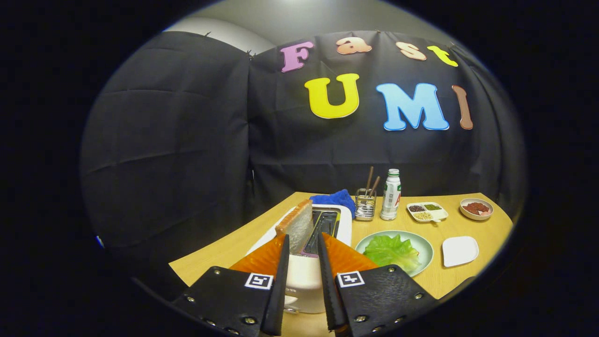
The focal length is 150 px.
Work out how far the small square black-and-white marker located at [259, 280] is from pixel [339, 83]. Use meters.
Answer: about 0.910 m
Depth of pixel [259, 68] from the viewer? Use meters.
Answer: about 0.822 m
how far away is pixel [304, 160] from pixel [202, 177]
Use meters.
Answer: about 0.593 m
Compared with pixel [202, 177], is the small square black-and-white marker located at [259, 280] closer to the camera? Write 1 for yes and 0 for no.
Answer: 1
